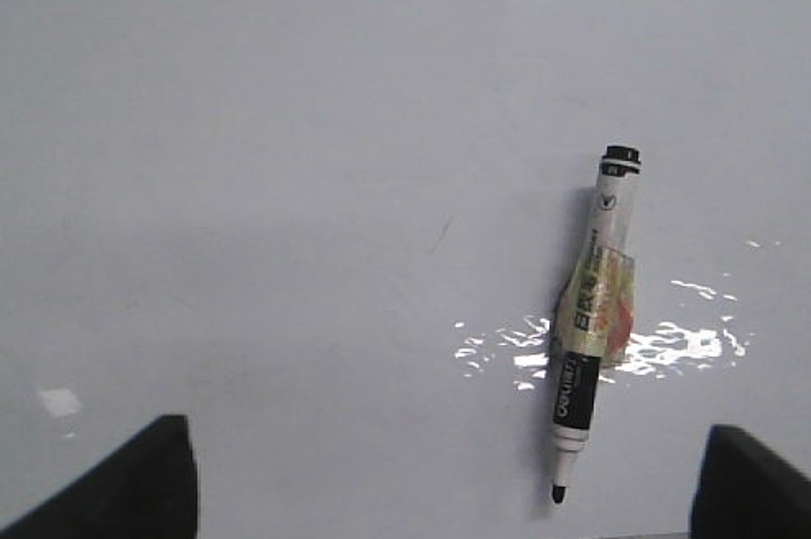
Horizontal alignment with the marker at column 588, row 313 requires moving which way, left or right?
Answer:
Right
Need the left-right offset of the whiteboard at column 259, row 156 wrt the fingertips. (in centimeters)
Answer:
Left 7.2 cm
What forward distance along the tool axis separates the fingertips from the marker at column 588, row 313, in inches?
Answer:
Around 6.9 in
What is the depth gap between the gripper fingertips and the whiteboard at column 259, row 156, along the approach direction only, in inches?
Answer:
Around 8.7 in
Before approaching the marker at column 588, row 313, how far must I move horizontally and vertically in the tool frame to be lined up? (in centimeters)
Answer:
Right 5.5 cm; down 5.7 cm
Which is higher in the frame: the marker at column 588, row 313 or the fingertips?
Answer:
The marker at column 588, row 313
